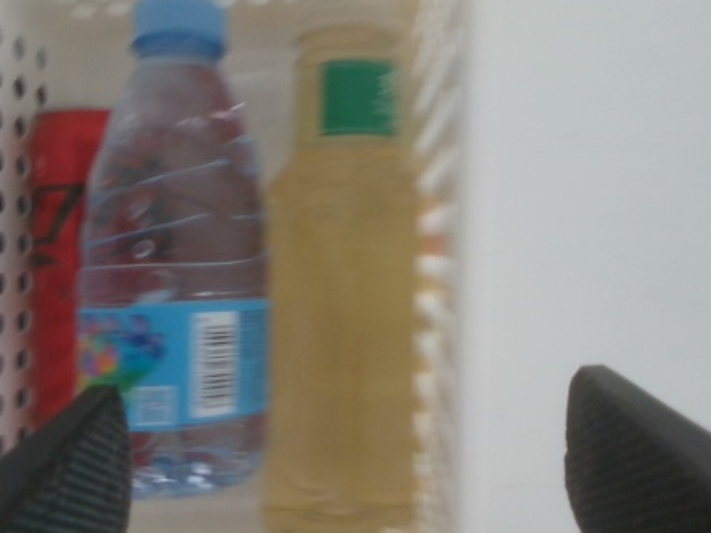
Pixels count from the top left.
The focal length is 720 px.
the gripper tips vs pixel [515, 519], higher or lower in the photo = higher
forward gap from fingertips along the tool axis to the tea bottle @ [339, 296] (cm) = 12.5
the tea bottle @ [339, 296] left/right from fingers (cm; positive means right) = -0.1
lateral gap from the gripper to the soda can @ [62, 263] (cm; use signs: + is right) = -11.0
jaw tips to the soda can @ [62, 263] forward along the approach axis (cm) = 16.4
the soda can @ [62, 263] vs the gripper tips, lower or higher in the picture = higher
